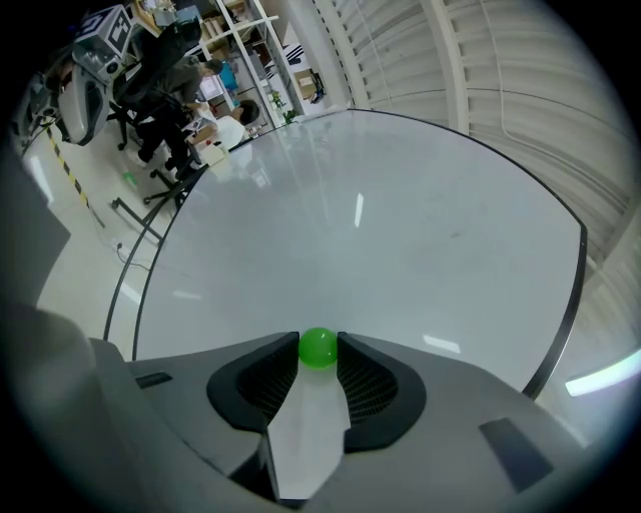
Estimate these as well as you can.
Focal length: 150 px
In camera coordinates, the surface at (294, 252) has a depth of 19 cm.
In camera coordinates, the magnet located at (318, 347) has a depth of 10 cm.
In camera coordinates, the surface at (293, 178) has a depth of 29 cm.
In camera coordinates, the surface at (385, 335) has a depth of 11 cm.
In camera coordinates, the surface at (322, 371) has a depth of 12 cm.
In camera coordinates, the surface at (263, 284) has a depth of 17 cm.
